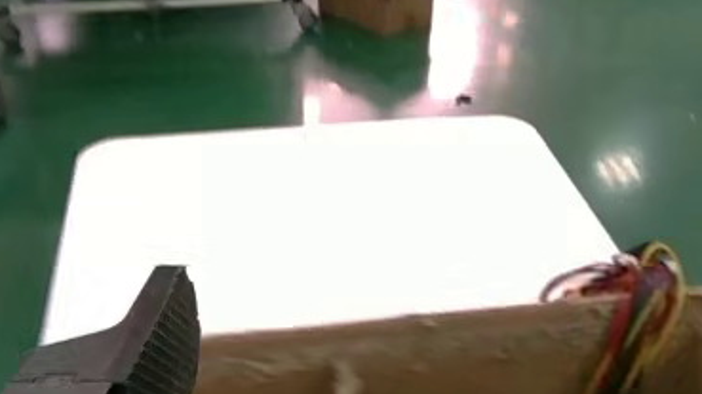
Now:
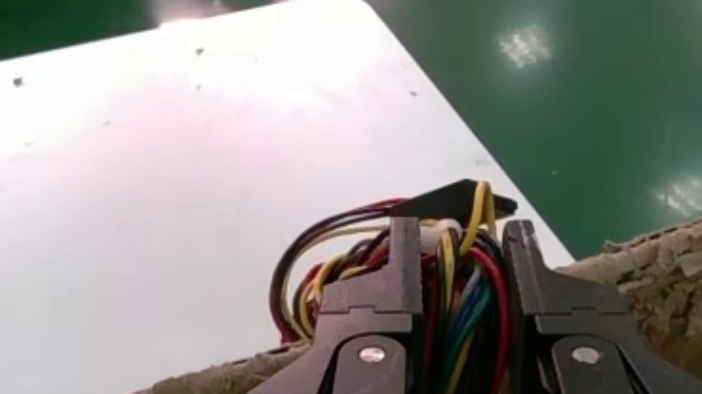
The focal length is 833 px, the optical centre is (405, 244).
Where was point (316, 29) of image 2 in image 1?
[496, 137]
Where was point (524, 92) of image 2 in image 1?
[625, 209]
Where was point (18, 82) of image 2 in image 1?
[279, 144]
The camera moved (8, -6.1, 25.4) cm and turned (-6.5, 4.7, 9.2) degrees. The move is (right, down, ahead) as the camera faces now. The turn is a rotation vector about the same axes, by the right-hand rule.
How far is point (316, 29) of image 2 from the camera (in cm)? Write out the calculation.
In image 1: (496, 137)
Lens distortion: small
Without the rotation = (496, 137) rotated by (6.5, -4.7, -9.2) degrees = (403, 32)
Shift in x = 403 - 316 = 87 px
Pixels from centre = 403 - 405 = -2 px
Depth = (focal length * move right - pixels from centre * move ahead) / shift = (833 * 8 - (-2) * 25.4) / 87 = (6664 - (-50.8)) / 87 = 6714.8 / 87 = 77.2 cm
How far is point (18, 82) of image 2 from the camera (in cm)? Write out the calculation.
In image 1: (279, 144)
Lens distortion: small
Without the rotation = (279, 144) rotated by (6.5, -4.7, -9.2) degrees = (182, 72)
Shift in x = 182 - 18 = 164 px
Pixels from centre = 182 - 405 = -223 px
Depth = (focal length * move right - pixels from centre * move ahead) / shift = (833 * 8 - (-223) * 25.4) / 164 = (6664 - (-5664.2)) / 164 = 12328.2 / 164 = 75.2 cm
